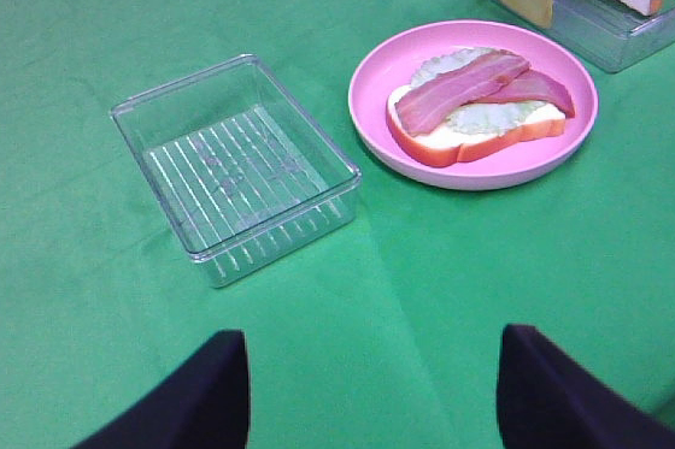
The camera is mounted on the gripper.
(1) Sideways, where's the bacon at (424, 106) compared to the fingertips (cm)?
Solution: Right by 5.2 cm
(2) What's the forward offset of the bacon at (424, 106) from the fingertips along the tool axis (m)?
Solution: Roughly 0.402 m
